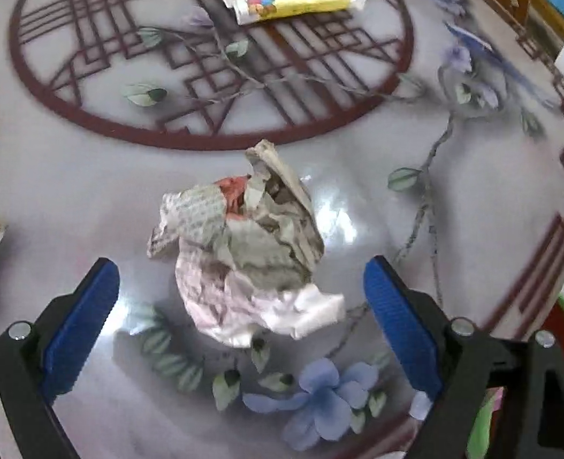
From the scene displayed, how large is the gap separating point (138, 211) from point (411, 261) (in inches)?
6.68

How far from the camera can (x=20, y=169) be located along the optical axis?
0.16 metres

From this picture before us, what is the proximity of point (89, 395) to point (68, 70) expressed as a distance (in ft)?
0.74

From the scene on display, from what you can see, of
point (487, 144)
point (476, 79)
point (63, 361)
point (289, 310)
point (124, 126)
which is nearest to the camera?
point (63, 361)

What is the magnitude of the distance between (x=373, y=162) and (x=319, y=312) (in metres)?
0.13

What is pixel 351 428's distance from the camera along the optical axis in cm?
16.7

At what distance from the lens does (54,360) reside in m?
0.06

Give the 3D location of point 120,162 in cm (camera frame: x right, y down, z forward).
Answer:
(-9.8, -3.9, 18.1)

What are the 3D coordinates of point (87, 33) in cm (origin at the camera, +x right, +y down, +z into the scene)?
(-15.8, -15.6, 19.9)

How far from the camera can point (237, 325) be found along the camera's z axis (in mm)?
145

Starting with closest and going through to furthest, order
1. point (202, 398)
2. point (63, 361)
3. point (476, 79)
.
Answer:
point (63, 361)
point (202, 398)
point (476, 79)

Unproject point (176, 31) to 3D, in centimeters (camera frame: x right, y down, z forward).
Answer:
(-8.1, -15.4, 21.6)

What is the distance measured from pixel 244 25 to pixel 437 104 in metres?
0.18

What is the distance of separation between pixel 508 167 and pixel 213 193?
26.8 centimetres

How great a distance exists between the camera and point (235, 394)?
16.1 cm

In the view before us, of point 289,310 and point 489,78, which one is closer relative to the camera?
point 289,310

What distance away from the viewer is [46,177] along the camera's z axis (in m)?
0.17

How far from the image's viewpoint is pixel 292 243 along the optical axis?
0.14 m

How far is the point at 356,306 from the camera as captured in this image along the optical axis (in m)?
0.19

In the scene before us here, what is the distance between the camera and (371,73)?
241 millimetres

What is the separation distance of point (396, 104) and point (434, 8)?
7.87 inches

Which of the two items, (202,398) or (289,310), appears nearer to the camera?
(289,310)

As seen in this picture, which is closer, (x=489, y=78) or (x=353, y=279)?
(x=353, y=279)
